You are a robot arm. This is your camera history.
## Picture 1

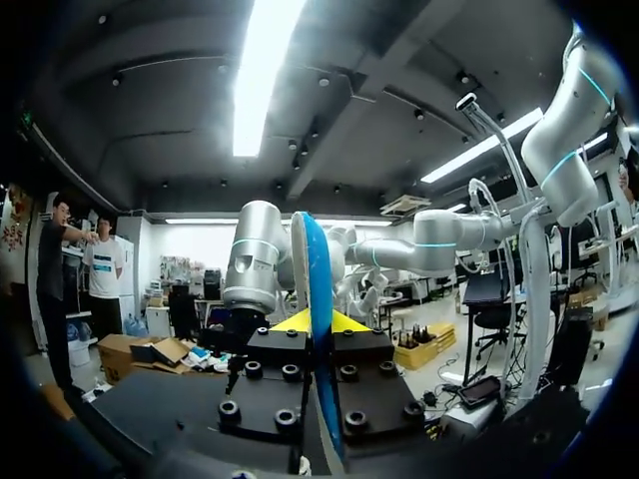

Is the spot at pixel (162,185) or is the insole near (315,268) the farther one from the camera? the spot at pixel (162,185)
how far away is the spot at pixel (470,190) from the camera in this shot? 69 cm
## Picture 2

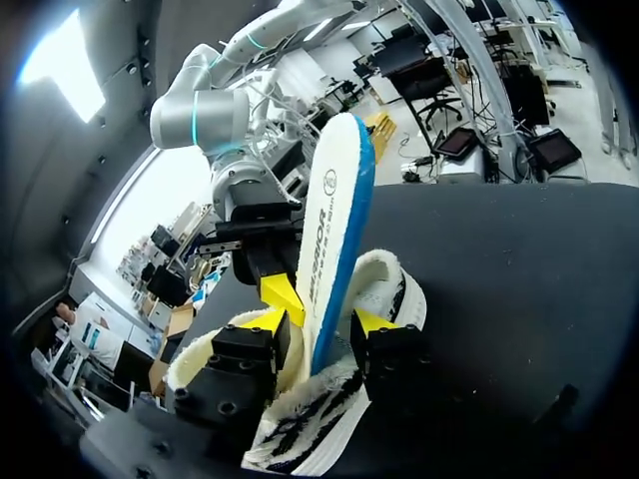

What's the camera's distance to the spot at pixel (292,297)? 14 cm
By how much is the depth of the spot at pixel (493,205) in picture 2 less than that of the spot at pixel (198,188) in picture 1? 401 cm
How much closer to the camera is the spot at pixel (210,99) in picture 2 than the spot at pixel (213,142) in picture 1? 274 cm
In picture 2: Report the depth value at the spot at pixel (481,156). 76 cm
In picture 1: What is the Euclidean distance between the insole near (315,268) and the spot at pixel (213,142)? 373 cm
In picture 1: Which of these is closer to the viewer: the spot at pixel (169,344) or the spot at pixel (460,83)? the spot at pixel (169,344)
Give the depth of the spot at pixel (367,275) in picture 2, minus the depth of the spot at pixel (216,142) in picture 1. -281 cm
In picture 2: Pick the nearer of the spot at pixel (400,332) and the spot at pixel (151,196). the spot at pixel (400,332)
